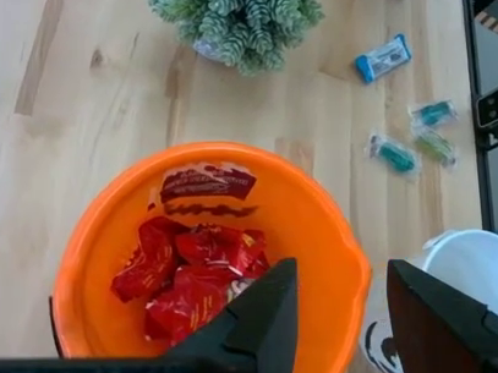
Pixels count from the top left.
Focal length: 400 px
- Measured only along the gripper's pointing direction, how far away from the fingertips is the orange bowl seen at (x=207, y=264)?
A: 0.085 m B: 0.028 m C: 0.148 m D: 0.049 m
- C
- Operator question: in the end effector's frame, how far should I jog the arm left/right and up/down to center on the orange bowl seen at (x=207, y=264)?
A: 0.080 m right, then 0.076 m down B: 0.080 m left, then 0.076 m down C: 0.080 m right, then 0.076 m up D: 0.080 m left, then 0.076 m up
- B
